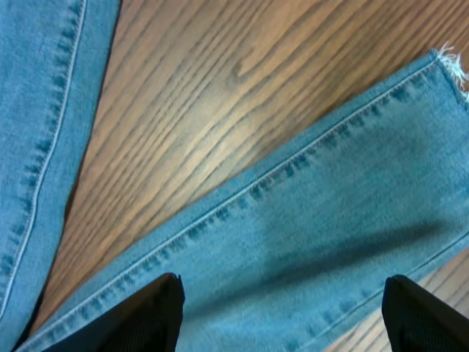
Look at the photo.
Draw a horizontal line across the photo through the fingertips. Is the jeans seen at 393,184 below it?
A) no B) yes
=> A)
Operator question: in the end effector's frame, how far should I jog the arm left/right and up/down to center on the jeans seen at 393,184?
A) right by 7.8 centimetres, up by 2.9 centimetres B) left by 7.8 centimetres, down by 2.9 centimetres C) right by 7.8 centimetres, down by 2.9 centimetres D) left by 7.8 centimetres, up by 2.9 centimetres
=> C)
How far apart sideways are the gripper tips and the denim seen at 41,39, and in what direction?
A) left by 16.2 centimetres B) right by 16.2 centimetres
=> A)
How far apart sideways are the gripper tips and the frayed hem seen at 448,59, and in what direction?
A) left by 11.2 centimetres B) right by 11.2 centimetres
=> B)
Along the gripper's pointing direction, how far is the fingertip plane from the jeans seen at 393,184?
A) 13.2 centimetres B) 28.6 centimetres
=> A)
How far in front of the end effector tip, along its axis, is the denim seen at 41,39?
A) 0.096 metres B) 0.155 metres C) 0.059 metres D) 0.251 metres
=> B)
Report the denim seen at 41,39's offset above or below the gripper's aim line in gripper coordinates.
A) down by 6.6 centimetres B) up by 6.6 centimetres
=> B)
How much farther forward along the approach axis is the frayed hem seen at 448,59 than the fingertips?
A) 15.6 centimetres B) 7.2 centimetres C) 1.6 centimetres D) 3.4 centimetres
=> A)
